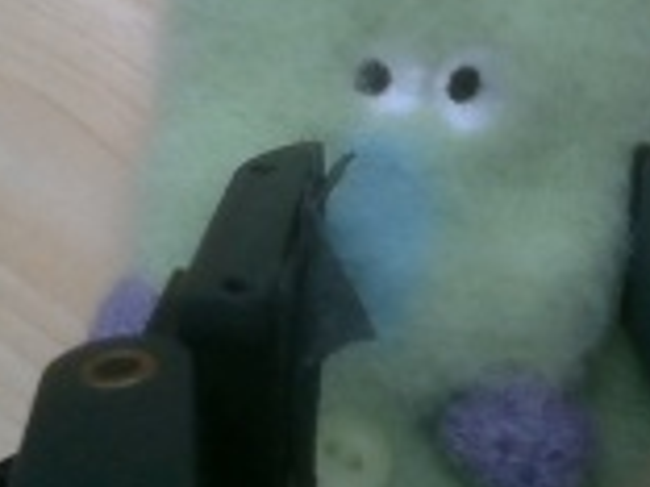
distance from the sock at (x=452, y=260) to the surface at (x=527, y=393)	0.7 inches
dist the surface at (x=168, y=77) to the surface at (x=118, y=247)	1.0 inches
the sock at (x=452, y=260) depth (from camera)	4.3 inches
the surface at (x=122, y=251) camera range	5.2 inches
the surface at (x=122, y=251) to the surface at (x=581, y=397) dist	2.7 inches
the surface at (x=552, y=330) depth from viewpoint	3.7 inches
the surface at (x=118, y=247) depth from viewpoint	5.2 inches
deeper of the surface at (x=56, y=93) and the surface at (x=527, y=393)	the surface at (x=56, y=93)
